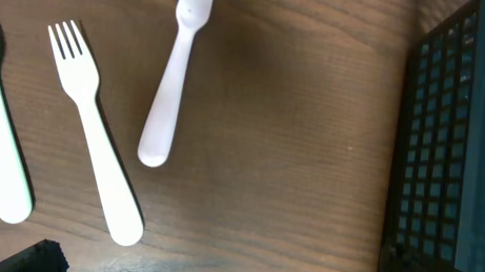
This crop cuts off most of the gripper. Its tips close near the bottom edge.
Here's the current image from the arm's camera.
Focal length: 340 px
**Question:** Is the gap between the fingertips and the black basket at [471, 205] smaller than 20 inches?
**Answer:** yes

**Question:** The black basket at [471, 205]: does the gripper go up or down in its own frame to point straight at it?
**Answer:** down

